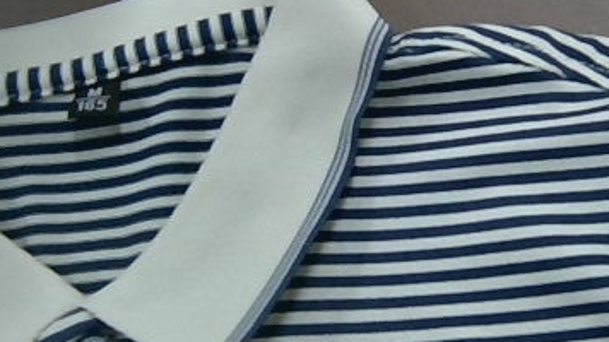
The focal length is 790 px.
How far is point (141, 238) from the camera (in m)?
0.225
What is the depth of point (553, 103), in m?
0.219
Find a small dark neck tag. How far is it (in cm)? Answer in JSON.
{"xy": [96, 103], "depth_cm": 23.4}
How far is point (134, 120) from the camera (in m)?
0.236
